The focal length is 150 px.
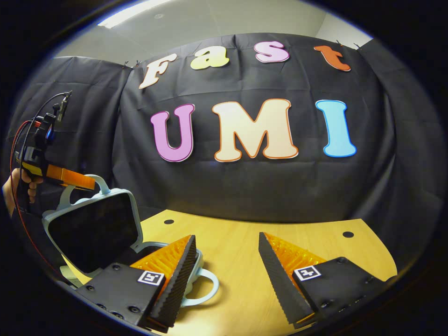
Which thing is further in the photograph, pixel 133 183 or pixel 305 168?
pixel 133 183

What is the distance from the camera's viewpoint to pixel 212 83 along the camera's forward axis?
66.5 cm

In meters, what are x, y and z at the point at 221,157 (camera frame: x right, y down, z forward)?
(-0.011, -0.051, 0.668)

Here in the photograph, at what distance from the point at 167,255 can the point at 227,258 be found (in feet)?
1.340

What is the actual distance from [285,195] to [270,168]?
15.3 cm

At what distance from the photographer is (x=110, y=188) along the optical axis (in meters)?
0.789

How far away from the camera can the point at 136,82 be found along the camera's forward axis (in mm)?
808

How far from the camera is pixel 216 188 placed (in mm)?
698

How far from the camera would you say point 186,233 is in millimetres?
580

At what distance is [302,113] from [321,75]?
0.329m

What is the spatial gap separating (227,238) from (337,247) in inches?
17.80

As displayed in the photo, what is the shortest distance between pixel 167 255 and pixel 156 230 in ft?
2.010

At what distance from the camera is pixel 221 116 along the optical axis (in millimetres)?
655

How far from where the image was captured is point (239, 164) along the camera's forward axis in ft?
2.146

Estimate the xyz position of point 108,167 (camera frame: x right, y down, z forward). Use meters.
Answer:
(-0.772, -0.008, 0.781)

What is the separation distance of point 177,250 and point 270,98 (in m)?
0.712

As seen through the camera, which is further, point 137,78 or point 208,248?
point 137,78

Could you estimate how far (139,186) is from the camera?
850 millimetres

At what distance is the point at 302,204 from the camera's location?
59.6cm

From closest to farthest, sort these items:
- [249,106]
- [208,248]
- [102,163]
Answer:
[208,248]
[249,106]
[102,163]

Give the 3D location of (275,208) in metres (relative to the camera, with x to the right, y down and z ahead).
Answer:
(0.238, 0.210, 0.637)

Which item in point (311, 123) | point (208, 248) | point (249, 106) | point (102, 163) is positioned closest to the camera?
point (208, 248)
